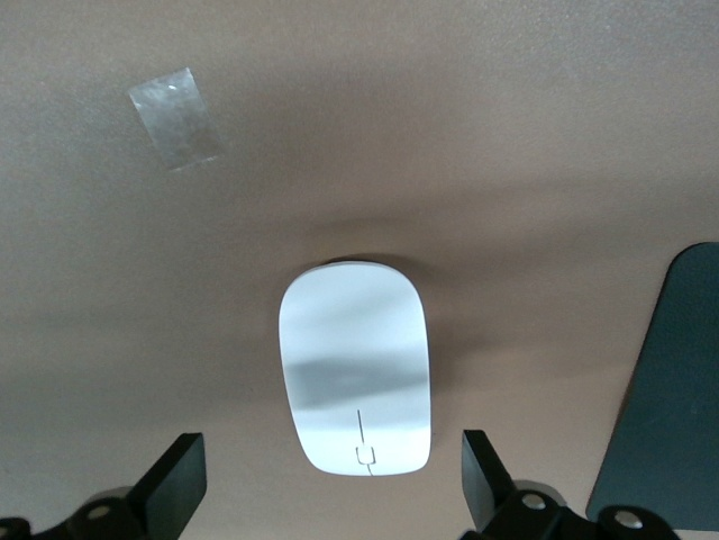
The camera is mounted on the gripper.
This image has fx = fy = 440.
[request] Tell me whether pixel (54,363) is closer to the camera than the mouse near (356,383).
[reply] Nope
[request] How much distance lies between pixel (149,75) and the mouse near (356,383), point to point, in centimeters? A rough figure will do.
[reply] ~13 cm
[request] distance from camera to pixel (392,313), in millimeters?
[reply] I'd say 166 mm.
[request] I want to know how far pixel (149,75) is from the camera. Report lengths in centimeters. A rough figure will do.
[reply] The camera is 15 cm from pixel (149,75).
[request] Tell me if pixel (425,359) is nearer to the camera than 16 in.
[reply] Yep
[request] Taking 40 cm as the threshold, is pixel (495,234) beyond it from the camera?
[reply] Nope
